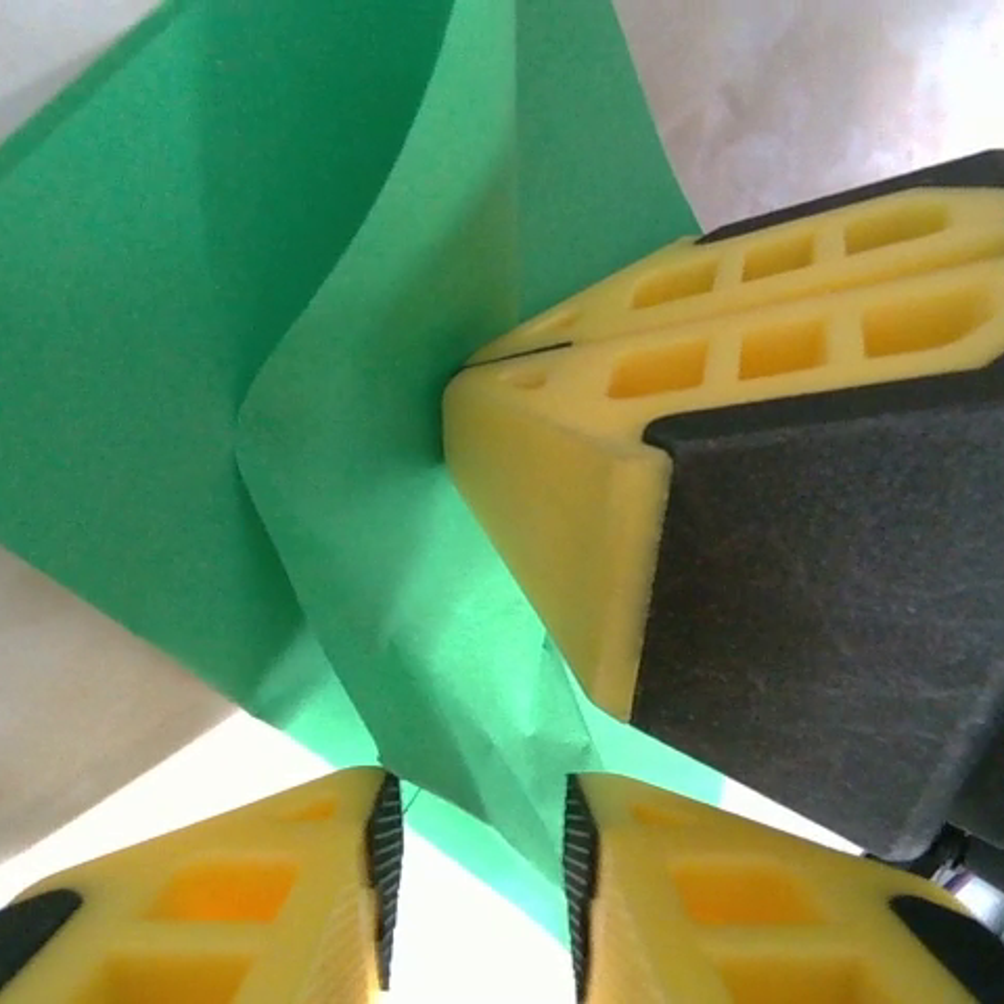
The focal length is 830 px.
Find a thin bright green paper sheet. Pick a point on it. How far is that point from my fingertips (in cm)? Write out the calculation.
Where the fingertips would meet: at (484, 809), depth ≈ 9.4 cm
Thin bright green paper sheet: at (164, 346), depth ≈ 7.9 cm
Ahead = object depth - fingertip depth = 7.9 - 9.4 = -1.5 cm
Right of the fingertips ≈ -3.1 cm
Down from the fingertips ≈ -5.0 cm
Distance = sqrt(ahead^2 + right^2 + down^2) = sqrt((-1.5)^2 + (-3.1)^2 + (-5.0)^2) = 6.1 cm
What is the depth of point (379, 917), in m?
0.08
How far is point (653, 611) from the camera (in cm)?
7.7
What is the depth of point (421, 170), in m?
0.09
